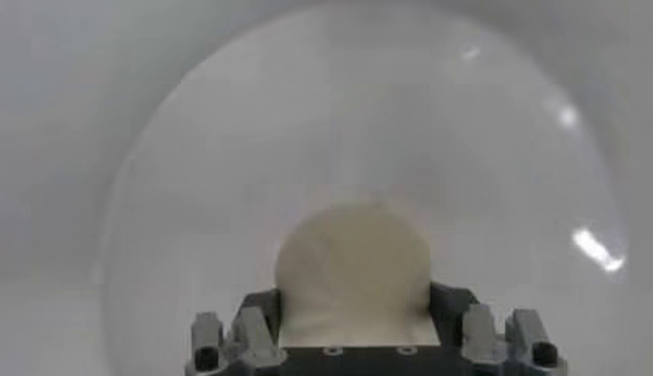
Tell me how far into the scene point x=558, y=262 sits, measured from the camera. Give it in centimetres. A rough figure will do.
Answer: Somewhere near 32 cm.
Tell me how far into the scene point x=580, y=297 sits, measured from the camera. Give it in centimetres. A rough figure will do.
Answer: Somewhere near 32 cm.
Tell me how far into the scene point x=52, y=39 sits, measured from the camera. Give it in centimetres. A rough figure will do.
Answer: Somewhere near 27 cm.
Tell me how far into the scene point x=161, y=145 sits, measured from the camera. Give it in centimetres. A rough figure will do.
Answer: Somewhere near 27 cm.
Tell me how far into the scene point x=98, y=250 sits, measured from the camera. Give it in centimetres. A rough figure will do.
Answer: Somewhere near 28 cm.
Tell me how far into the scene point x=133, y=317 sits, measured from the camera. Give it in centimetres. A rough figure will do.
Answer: Somewhere near 28 cm.
